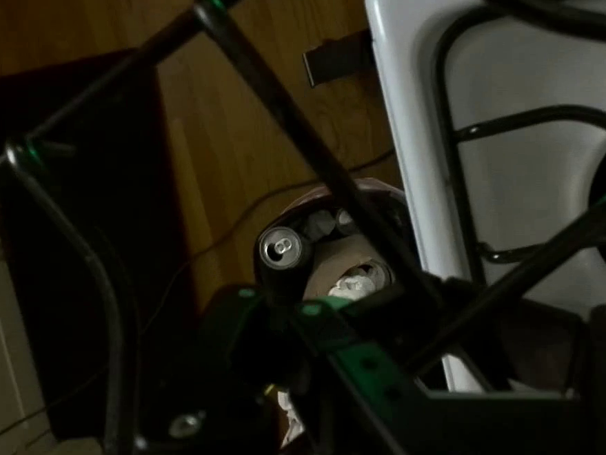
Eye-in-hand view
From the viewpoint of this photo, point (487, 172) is 26 cm away.
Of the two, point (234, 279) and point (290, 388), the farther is point (234, 279).
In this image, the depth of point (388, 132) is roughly 109 cm.
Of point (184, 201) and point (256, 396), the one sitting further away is point (184, 201).
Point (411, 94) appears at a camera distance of 25 cm.
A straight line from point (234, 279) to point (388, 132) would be 51 cm long.
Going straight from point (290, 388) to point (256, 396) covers 2 cm.
